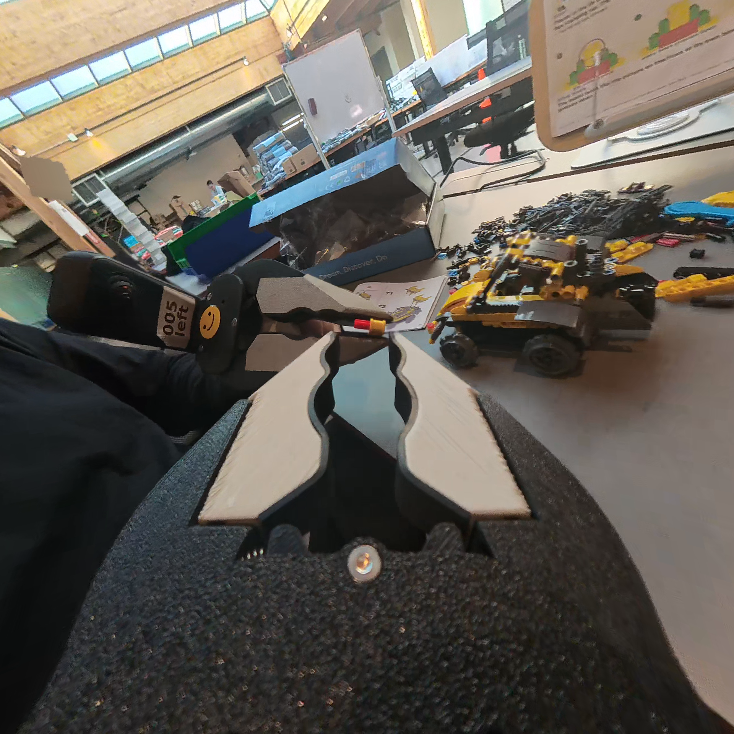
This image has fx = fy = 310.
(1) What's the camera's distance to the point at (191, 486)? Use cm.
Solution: 7
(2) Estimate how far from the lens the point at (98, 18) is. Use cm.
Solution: 364
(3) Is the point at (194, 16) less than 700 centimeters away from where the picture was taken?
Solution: yes
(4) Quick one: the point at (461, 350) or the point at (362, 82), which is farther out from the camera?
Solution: point at (362, 82)
